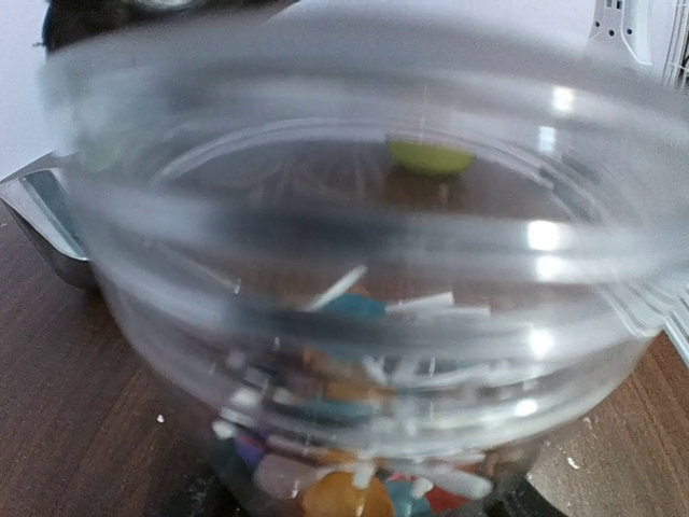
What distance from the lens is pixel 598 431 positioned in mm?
122

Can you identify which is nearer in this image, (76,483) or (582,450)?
(76,483)

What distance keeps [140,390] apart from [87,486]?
0.047 m

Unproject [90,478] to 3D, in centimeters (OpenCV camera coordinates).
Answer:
(-9.5, 7.5, 9.2)

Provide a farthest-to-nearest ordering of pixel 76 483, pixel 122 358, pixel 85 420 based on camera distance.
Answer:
pixel 122 358, pixel 85 420, pixel 76 483

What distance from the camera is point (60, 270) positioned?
14.8 cm

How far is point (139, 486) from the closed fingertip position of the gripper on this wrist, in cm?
7.8

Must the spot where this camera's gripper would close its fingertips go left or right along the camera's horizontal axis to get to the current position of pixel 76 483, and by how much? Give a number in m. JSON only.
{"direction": "left", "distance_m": 0.101}

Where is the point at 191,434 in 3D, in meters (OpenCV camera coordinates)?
(-0.060, 0.061, 0.116)

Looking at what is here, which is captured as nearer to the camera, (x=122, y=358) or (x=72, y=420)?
(x=72, y=420)

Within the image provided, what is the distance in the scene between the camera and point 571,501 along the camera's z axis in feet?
0.322

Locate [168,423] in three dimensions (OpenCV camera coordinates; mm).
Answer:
(-71, 59, 118)

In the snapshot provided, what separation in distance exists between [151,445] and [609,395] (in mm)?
201

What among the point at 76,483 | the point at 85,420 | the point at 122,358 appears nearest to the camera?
the point at 76,483

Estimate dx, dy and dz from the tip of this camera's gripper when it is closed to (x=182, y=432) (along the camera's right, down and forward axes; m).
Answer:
(-0.065, 0.008, 0.023)

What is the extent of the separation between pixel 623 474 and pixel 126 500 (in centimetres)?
18.9

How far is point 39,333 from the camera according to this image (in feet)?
0.463

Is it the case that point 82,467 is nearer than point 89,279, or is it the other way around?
point 82,467

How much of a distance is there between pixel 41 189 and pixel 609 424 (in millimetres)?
324

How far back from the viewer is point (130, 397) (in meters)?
0.124

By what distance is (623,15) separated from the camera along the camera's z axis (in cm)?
21.7

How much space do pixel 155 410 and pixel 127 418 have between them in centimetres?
1.3

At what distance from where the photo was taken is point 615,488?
0.099 metres

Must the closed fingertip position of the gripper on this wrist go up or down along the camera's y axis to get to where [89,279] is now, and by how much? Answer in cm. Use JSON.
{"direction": "up", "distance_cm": 4.8}

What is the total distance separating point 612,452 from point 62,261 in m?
0.269

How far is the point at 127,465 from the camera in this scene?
100mm

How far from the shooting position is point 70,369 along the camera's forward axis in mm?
128
